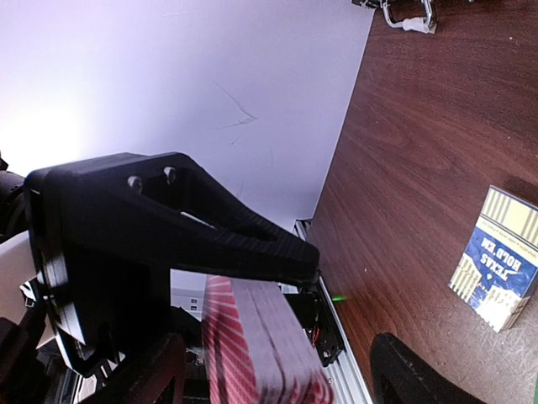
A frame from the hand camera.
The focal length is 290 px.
Prompt: What distance is the blue-and-yellow card box at (493,278) from the robot's fingertips, in cm?
Response: 17.2

